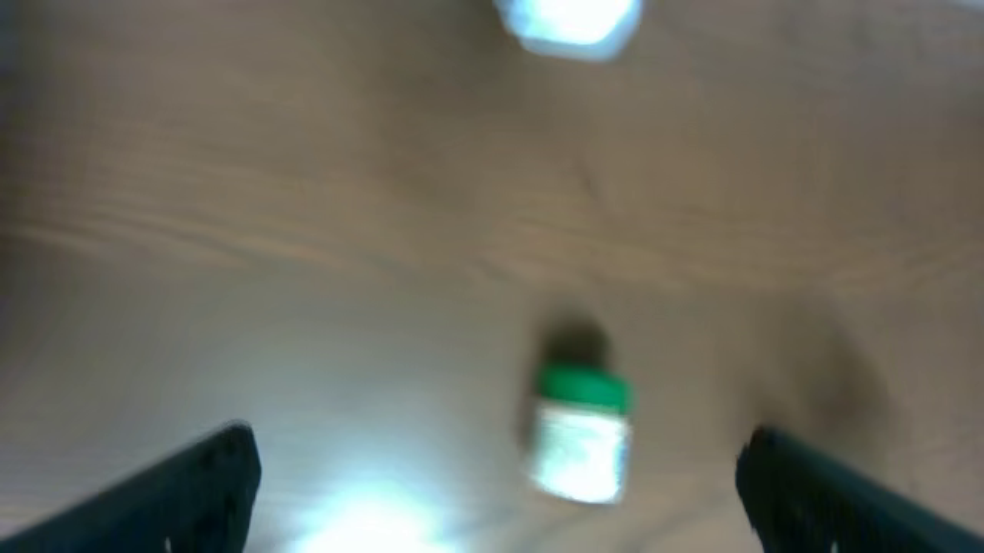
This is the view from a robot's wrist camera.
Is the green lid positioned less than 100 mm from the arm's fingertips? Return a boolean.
False

